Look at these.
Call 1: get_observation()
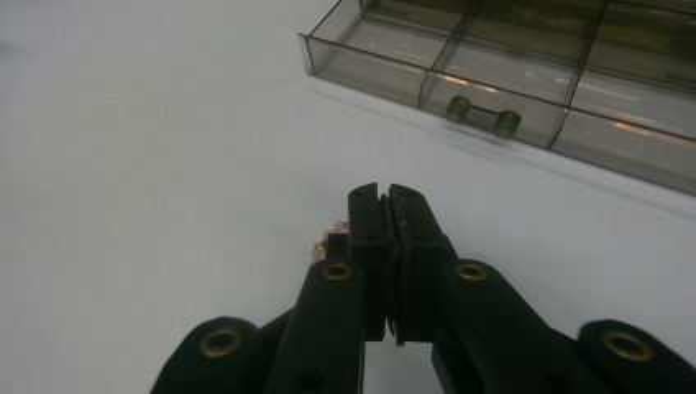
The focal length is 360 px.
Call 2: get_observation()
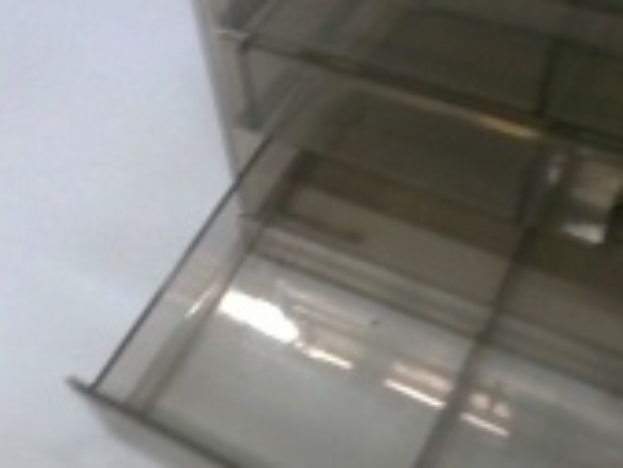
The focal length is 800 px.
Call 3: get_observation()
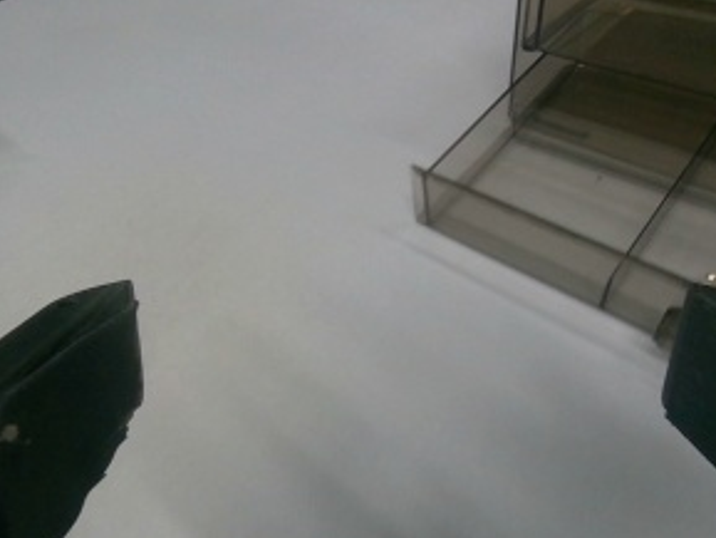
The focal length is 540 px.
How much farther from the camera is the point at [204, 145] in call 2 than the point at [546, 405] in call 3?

10.2 cm

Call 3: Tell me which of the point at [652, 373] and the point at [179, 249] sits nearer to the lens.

the point at [652, 373]

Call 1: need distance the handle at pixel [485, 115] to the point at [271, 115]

12.1 cm

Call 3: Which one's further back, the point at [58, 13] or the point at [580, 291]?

the point at [58, 13]

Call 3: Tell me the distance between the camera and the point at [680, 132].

23.4 cm

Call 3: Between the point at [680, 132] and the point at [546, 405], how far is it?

14.6 cm

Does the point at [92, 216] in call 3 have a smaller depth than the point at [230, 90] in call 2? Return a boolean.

false

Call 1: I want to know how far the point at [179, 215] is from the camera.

18.4 cm

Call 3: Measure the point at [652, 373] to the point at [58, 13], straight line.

49.4 cm

